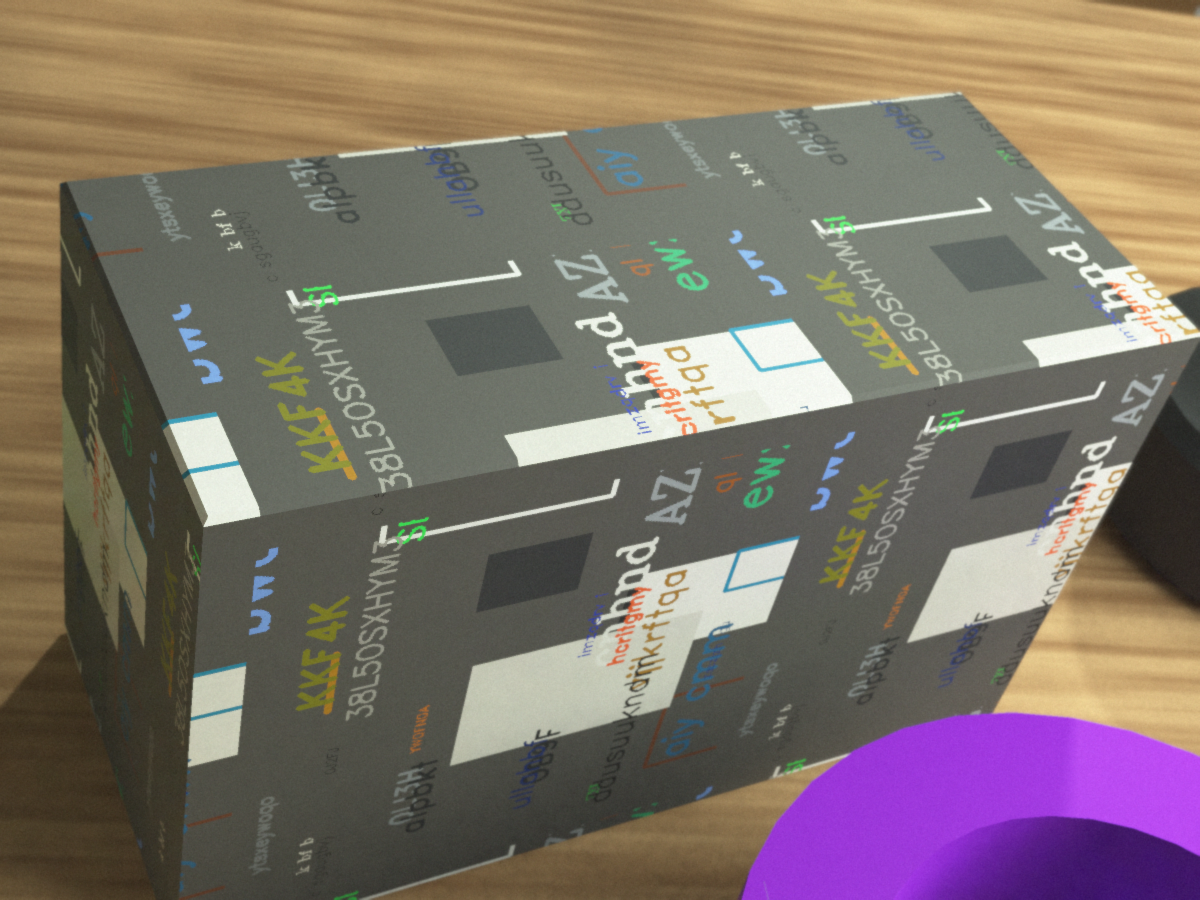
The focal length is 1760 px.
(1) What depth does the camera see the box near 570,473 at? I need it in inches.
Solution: I'd estimate 9.2 inches.
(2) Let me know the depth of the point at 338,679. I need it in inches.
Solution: 9.5 inches.
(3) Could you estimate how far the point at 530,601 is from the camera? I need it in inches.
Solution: Somewhere near 9.8 inches.
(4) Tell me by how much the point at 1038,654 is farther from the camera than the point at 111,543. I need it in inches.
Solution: Something like 3.8 inches.
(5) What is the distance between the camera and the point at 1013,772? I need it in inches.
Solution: 10.7 inches from the camera.
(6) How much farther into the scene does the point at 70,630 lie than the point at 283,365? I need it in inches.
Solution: Roughly 3.1 inches.
